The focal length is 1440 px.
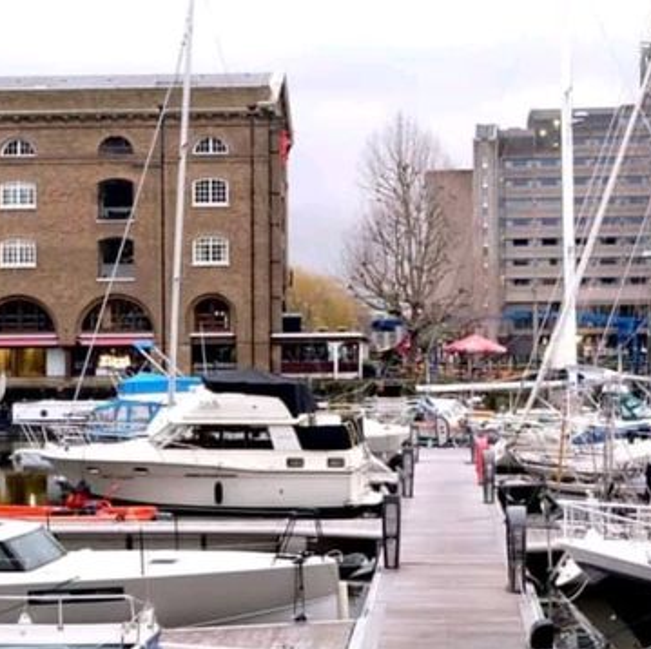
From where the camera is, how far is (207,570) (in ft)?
69.4

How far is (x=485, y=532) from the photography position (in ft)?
89.6

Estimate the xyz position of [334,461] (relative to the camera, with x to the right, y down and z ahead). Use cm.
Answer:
(21, 314, 3292)

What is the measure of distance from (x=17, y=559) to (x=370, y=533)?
985 centimetres

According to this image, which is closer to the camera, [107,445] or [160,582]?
[160,582]

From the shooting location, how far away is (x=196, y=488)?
3323 centimetres

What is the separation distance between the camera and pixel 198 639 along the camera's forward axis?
19144 mm

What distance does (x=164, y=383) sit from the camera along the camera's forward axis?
169ft

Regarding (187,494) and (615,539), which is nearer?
(615,539)

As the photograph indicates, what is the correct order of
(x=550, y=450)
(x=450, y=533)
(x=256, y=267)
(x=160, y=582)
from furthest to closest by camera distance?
(x=256, y=267) > (x=550, y=450) > (x=450, y=533) > (x=160, y=582)

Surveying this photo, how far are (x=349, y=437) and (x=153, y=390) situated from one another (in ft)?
64.7

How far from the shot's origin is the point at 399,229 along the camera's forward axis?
249ft

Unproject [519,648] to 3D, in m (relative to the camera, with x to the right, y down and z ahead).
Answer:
(2.35, 3.92, 17.46)

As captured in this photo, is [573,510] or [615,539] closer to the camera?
[615,539]

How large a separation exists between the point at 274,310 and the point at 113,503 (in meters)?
45.3

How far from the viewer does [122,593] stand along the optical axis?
20.4 meters

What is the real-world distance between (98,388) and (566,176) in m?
41.6

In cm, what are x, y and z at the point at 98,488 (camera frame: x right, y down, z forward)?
(-550, 398, 3460)

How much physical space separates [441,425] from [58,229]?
3219cm

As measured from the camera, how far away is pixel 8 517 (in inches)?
1045

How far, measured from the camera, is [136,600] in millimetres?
19208

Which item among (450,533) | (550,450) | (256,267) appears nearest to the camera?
(450,533)

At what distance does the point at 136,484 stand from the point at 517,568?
578 inches
